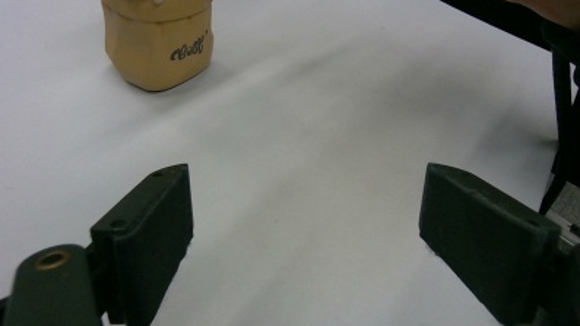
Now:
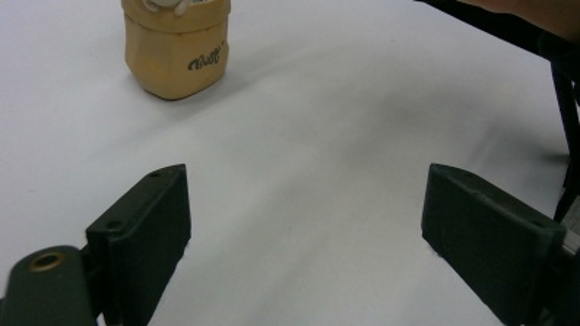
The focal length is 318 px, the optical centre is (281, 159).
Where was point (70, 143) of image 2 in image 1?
[50, 138]
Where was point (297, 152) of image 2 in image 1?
[284, 144]
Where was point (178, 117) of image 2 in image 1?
[162, 109]
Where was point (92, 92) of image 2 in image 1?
[72, 85]
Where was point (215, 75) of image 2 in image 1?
[200, 65]
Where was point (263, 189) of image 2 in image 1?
[250, 182]
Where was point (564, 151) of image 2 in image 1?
[555, 136]
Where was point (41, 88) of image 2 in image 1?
[18, 81]
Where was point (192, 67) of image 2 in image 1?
[174, 58]
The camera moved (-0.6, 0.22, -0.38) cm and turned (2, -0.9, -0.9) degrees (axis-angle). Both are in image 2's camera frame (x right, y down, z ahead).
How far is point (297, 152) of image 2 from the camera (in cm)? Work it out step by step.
Match in image 1: (284, 144)
Lens distortion: small
With the camera's turn undone = (284, 144) rotated by (-2, 0.9, 0.9) degrees = (289, 155)
Shift in x = 289 - 297 = -8 px, too small to triangulate
Depth ~ 24.9 cm
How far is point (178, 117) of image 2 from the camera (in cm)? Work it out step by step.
Match in image 1: (162, 109)
Lens distortion: small
With the camera's turn undone = (162, 109) rotated by (-2, 0.9, 0.9) degrees = (169, 119)
Shift in x = 169 - 178 = -9 px, too small to triangulate
Depth ~ 25.0 cm
